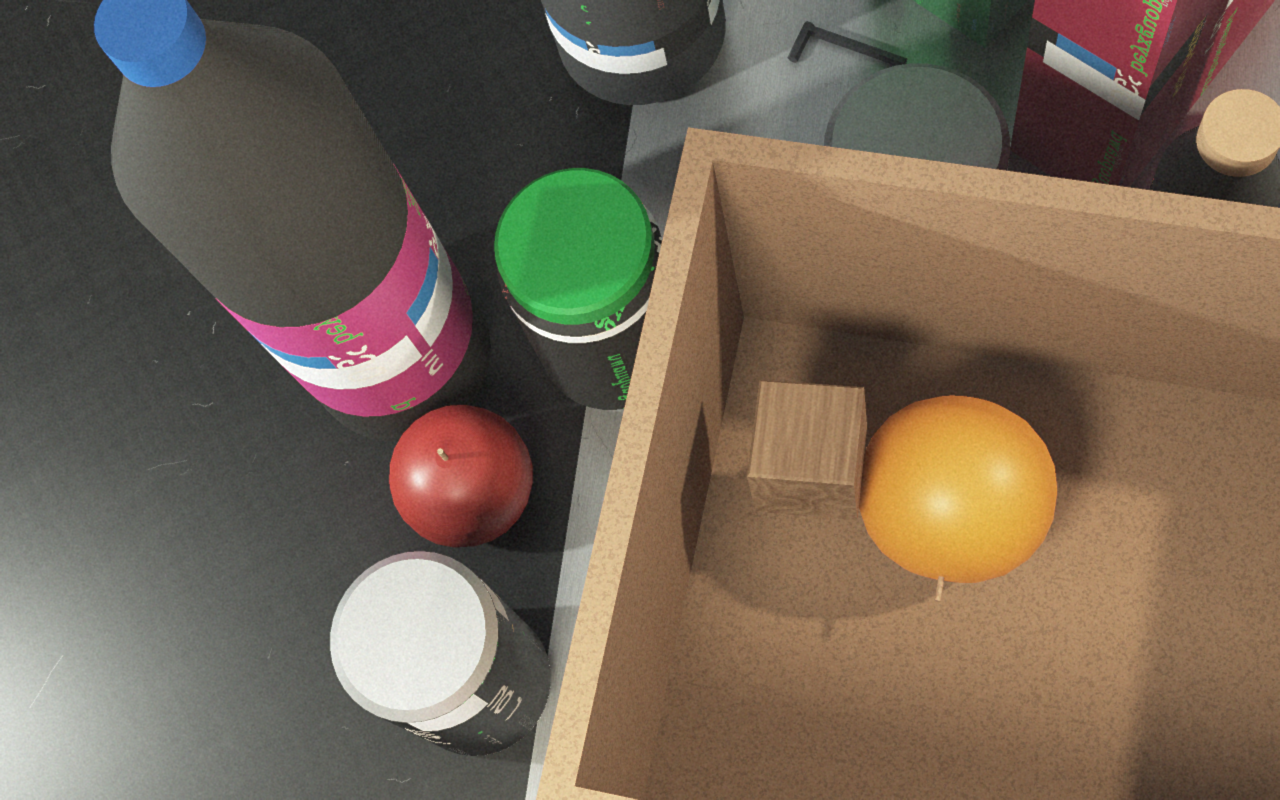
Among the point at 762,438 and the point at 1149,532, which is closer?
the point at 762,438

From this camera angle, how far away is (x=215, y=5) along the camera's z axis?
0.898m

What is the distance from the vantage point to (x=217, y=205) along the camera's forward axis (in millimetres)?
577

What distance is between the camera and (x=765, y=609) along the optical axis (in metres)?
0.757

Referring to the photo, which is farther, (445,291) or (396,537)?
(396,537)

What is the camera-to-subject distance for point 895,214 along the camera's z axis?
0.655 metres

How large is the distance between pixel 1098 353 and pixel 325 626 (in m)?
0.369

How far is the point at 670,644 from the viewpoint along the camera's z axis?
0.742 meters

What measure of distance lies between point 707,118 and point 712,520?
20.4 centimetres

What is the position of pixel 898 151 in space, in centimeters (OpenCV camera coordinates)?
(11.8, -11.4, 78.2)

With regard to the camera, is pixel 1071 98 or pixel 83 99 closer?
pixel 1071 98

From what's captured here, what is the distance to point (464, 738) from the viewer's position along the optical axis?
69.9cm

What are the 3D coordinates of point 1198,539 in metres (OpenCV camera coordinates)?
(0.243, 0.061, 0.742)

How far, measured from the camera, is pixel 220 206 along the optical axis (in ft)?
1.893

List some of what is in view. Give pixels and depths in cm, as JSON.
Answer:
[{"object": "block", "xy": [808, 449], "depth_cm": 67.8}, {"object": "jar", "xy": [580, 278], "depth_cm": 68.5}]

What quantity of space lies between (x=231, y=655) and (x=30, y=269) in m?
0.232

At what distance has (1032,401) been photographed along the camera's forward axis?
0.771 meters

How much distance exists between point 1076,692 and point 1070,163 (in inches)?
9.42
